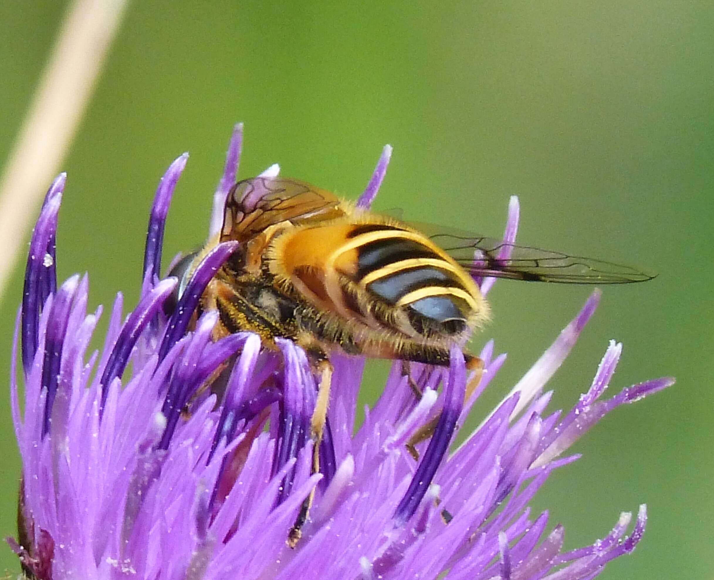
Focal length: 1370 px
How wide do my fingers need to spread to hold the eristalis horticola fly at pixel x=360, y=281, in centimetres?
Roughly 1.1 centimeters.
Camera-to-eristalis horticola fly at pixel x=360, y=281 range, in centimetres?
Roughly 4.1 centimeters.
